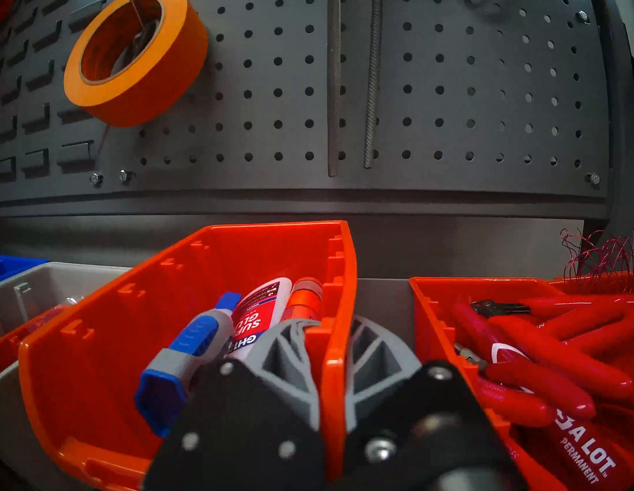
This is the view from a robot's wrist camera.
Q: How far away from the viewer does the spot at (598,369) sit?
A: About 8.3 cm.
Q: Could you estimate how far the spot at (191,64) is from the camera?
A: About 18.9 cm.
Q: distance camera the spot at (103,203)
A: About 25.9 cm.
